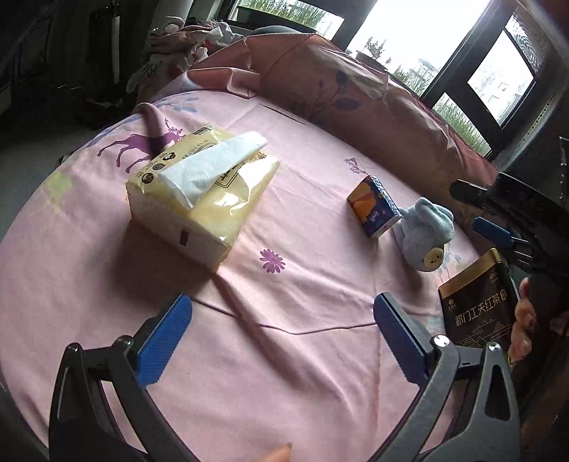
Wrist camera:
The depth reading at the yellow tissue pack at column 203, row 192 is 12.8 centimetres.
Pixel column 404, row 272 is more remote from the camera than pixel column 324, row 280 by 6.3 centimetres.
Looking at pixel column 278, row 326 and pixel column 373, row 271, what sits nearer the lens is pixel column 278, row 326.
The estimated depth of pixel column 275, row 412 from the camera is 11.7 centimetres.
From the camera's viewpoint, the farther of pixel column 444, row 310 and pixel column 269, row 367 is pixel column 444, row 310.
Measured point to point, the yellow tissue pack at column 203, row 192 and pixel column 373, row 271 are 21.2 centimetres apart.
